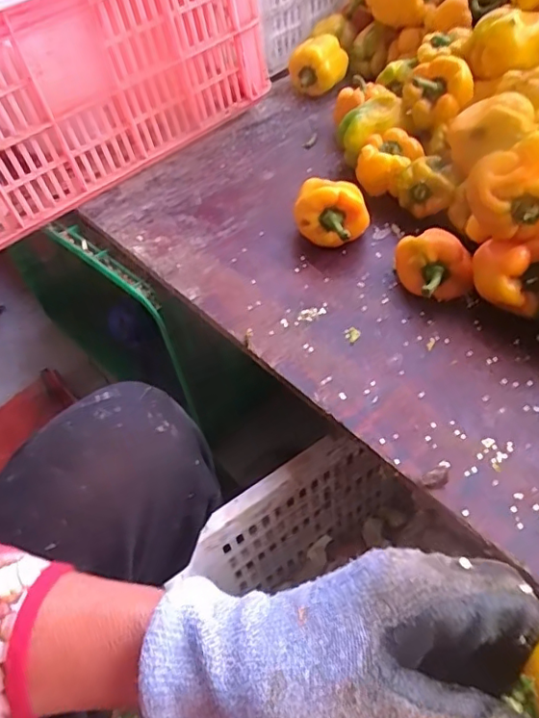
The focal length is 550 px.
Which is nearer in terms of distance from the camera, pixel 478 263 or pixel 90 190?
pixel 478 263

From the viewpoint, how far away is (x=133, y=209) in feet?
2.413

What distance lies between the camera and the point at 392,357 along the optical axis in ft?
1.749

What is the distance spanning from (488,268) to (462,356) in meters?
0.087

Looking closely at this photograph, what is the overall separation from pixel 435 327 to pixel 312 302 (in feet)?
0.427

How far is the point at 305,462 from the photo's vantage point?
0.563 meters

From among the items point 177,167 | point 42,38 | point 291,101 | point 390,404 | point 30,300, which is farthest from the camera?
point 30,300

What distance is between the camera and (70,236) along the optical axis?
2.435ft

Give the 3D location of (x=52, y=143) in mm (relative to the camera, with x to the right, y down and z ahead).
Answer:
(-274, -272, 701)

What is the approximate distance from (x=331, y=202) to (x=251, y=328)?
0.170 meters

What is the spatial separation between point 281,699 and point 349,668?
0.97 inches

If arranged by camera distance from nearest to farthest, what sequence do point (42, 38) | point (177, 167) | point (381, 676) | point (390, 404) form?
point (381, 676)
point (390, 404)
point (42, 38)
point (177, 167)

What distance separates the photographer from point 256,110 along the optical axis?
0.881m

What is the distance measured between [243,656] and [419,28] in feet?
3.080

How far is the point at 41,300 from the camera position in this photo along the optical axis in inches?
46.31

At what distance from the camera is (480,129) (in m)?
0.608

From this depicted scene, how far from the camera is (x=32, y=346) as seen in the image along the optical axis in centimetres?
110.9

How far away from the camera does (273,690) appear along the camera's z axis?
0.185m

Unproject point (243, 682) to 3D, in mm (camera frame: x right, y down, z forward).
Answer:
(-9, 111, 190)

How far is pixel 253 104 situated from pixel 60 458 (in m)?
0.682

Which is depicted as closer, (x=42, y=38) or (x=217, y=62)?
(x=42, y=38)

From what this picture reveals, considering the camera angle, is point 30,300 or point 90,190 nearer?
point 90,190

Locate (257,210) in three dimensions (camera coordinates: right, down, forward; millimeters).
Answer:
(-16, -194, 723)
